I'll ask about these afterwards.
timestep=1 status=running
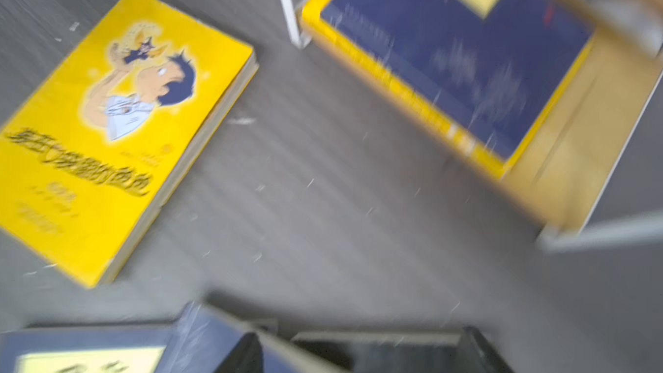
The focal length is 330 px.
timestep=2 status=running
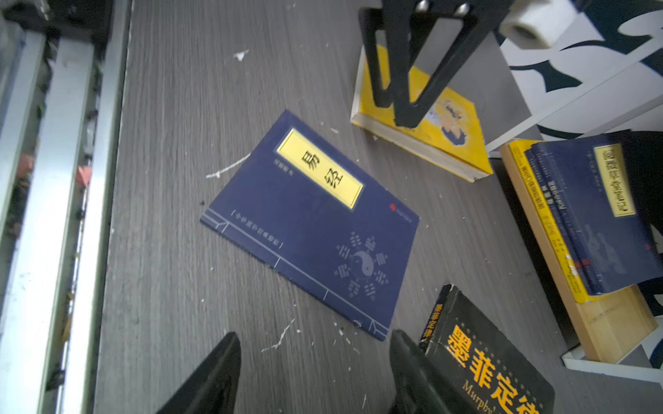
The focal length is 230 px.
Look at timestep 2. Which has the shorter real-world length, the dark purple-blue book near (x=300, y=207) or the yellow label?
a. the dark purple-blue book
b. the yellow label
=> b
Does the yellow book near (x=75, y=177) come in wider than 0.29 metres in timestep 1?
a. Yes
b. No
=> b
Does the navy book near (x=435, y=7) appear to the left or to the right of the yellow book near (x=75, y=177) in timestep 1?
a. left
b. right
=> b
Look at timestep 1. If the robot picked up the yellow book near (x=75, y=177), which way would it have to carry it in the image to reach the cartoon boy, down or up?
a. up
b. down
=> a
